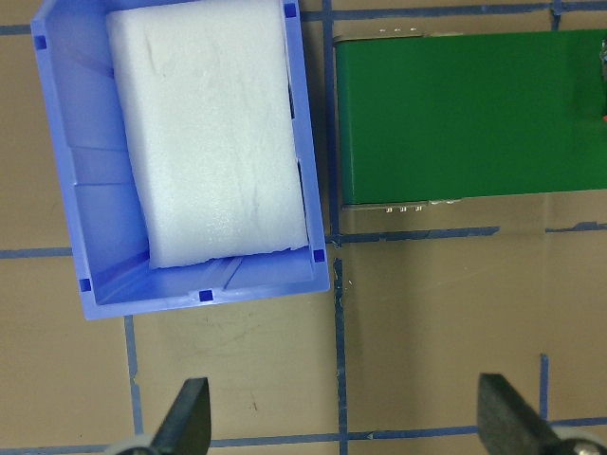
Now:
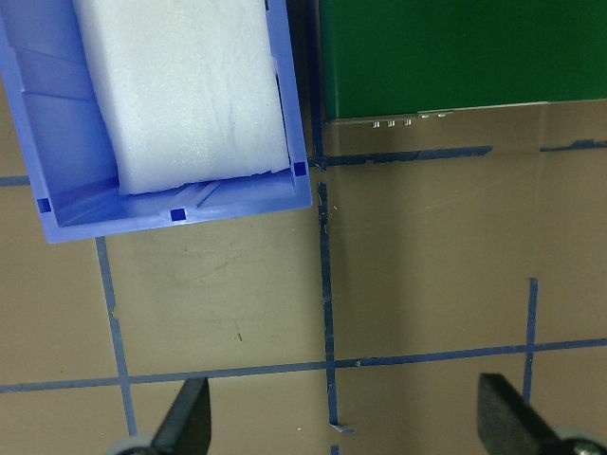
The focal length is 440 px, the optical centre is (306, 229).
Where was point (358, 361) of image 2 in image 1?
[370, 434]
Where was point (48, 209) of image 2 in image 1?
[89, 289]
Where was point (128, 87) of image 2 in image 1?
[163, 172]
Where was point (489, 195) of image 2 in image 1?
[498, 273]
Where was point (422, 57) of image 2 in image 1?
[431, 151]
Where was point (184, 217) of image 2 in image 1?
[211, 298]
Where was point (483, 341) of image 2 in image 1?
hidden
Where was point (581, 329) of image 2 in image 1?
[595, 406]
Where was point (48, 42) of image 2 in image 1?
[98, 136]
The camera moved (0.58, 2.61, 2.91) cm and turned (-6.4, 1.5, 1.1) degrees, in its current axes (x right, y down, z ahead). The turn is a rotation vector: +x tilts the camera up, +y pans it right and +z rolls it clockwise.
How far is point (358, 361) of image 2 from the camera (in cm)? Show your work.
In image 1: (370, 434)
Lens distortion: small
Corrected for the turn = (370, 434) rotated by (6.4, -1.5, -1.1) degrees = (359, 375)
Shift in y = 375 − 361 = 14 px
Pixels from centre = 375 − 229 = 146 px
Depth = (focal length × move down − pixels from centre × move ahead) ÷ shift = (440 × 2.61 − 146 × 2.91) ÷ 14 = (1148.4 − 424.86) ÷ 14 = 723.54 ÷ 14 = 51.7 cm
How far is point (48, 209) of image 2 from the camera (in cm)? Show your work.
In image 1: (89, 289)
Lens distortion: small
Corrected for the turn = (89, 289) rotated by (6.4, -1.5, -1.1) degrees = (77, 244)
Shift in y = 244 − 209 = 35 px
Pixels from centre = 244 − 229 = 15 px
Depth = (focal length × move down − pixels from centre × move ahead) ÷ shift = (440 × 2.61 − 15 × 2.91) ÷ 35 = (1148.4 − 43.65) ÷ 35 = 1104.75 ÷ 35 = 31.6 cm
